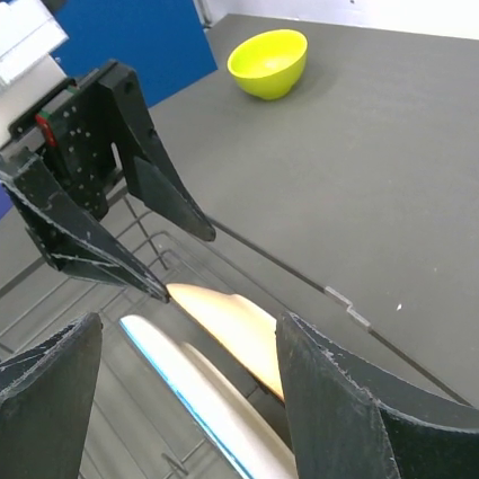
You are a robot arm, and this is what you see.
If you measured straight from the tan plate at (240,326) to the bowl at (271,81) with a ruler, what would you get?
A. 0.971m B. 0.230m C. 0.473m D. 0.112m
C. 0.473m
